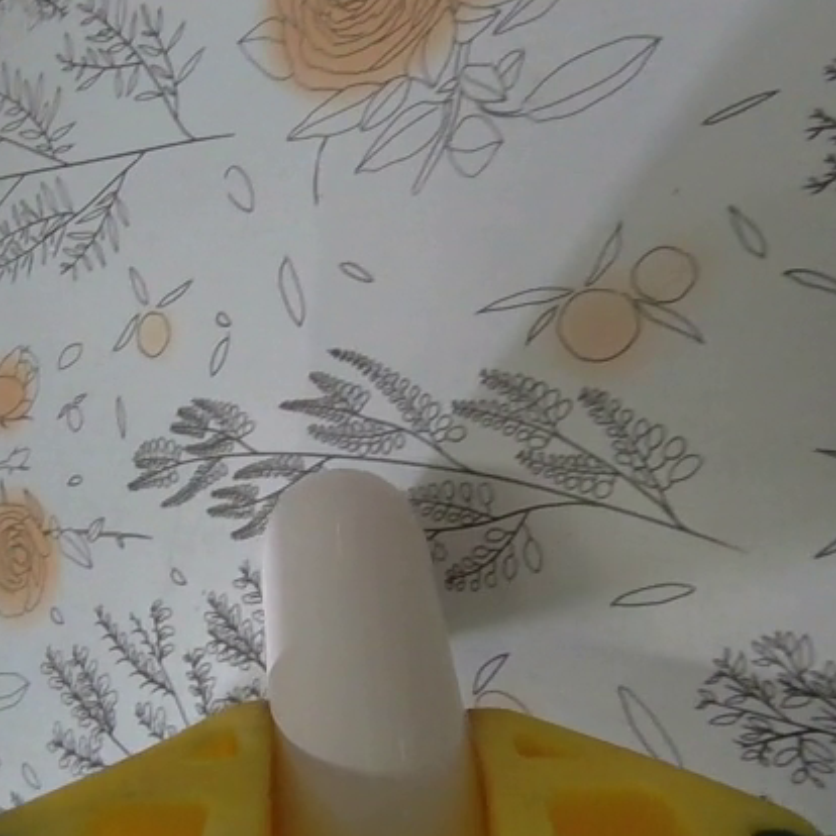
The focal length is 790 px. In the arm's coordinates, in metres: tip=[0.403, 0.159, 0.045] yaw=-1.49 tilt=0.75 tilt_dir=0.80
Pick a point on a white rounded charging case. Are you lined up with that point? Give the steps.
White rounded charging case: at (354, 610)
Spot straight below the gripper: (379, 750)
Error right in the image ~ 0.000 m
Error up in the image ~ 0.017 m
Image right, in the arm's axes = (cos(yaw), sin(yaw)) = (cos(-1.49), sin(-1.49)) = (0.081, -0.997)
Image up, in the arm's axes = (-sin(yaw), cos(yaw)) = (0.997, 0.081)
Move = error right * image right + error up * image up = 0.000 * (0.081, -0.997) + 0.017 * (0.997, 0.081) = (0.017, 0.001) m
New position = tip + move = (0.403, 0.159) + (0.017, 0.001) = (0.420, 0.160) m
Distance to move = sqrt(0.017**2 + 0.001**2) = 0.017 m
Lined up (within 0.02 m)? 0.017 < 0.02, so yes
